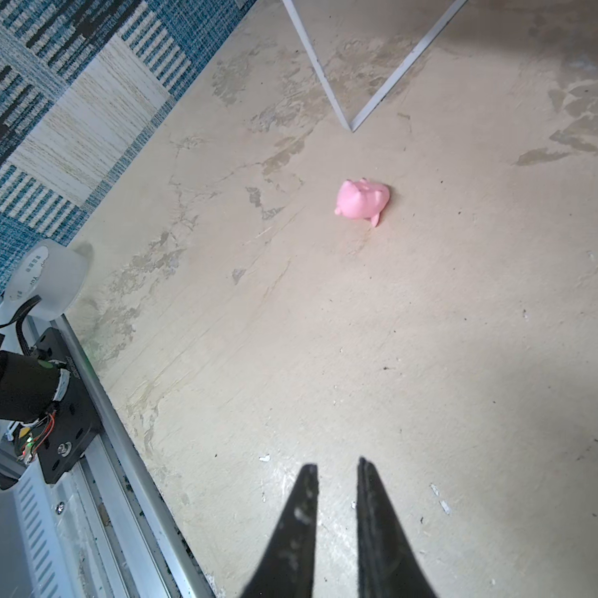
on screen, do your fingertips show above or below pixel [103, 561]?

above

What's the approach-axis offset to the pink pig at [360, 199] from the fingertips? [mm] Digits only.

208

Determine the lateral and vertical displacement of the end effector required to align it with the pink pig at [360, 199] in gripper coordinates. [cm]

right: 2.2; up: 3.0

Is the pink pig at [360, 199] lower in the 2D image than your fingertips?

no

